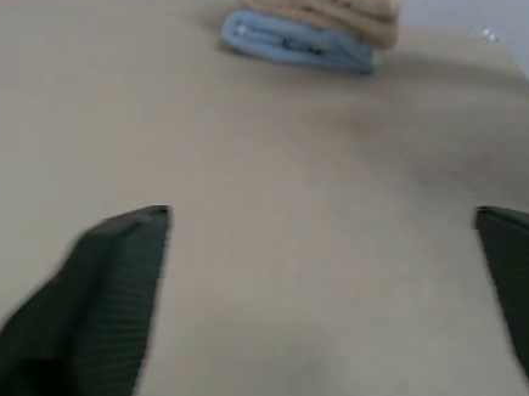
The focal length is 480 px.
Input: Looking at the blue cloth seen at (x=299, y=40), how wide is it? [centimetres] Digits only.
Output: 3.8
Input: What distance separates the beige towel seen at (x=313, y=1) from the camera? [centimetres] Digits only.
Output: 41.7
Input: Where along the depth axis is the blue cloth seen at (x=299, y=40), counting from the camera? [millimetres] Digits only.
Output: 432
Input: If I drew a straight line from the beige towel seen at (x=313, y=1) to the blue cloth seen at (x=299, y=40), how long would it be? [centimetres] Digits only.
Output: 3.5
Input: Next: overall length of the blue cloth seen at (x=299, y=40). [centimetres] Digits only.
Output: 14.1
